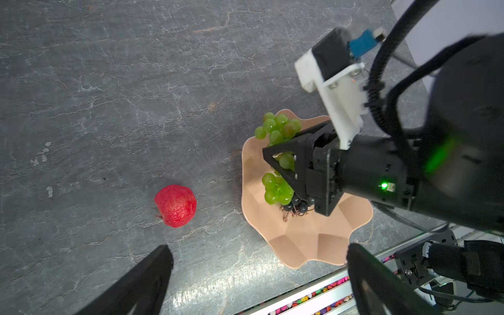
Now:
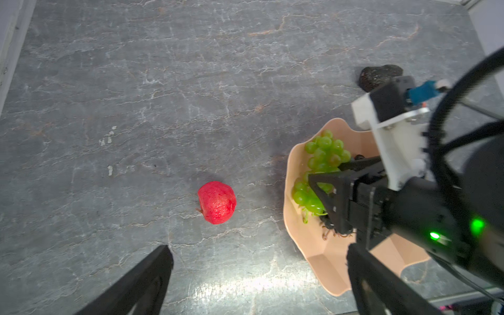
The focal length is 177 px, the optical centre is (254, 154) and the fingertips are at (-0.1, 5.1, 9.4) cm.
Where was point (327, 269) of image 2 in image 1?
[289, 247]
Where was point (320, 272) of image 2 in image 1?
[281, 252]
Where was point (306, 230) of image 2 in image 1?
[267, 217]
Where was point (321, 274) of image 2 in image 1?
[282, 253]
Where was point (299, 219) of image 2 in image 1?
[261, 207]
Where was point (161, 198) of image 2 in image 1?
[115, 211]
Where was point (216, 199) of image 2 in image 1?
[173, 202]
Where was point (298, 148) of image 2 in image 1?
[252, 139]
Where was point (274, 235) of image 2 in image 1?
[239, 226]
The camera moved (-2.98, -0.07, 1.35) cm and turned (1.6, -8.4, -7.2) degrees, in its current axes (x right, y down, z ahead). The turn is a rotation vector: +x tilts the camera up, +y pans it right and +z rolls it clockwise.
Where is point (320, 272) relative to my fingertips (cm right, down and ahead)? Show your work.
Match in image 1: (281, 252)
Lens distortion: small
Corrected for the turn = (281, 252) rotated by (-1.6, 8.4, 7.2) degrees = (295, 266)
Shift in x = 295 - 320 = -25 px
Pixels from centre = 295 - 254 = 41 px
Depth = (focal length * move right - pixels from centre * move ahead) / shift = (177 * (-2.98) - 41 * 1.35) / (-25) = (-527.46 - 55.35) / (-25) = -582.81 / (-25) = 23.3 cm
Right of the camera ≈ 8.7 cm
Down from the camera ≈ 14.5 cm
Offset = (right, down, depth) - fingertips = (8.7, 14.5, 23.3) - (-0.1, 5.1, 9.4) = (8.8, 9.4, 13.9) cm
Between the fingers? no
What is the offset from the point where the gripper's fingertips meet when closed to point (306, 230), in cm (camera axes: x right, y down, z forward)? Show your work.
Match in image 1: (267, 217)
Lens distortion: small
Corrected for the turn = (267, 217) rotated by (-1.6, 8.4, 7.2) degrees = (285, 227)
Shift in x = 285 - 306 = -21 px
Pixels from centre = 285 - 254 = 31 px
Depth = (focal length * move right - pixels from centre * move ahead) / shift = (177 * (-2.98) - 31 * 1.35) / (-21) = (-527.46 - 41.85) / (-21) = -569.31 / (-21) = 27.1 cm
Right of the camera ≈ 8.0 cm
Down from the camera ≈ 10.9 cm
Offset = (right, down, depth) - fingertips = (8.0, 10.9, 27.1) - (-0.1, 5.1, 9.4) = (8.1, 5.8, 17.7) cm
Between the fingers? no
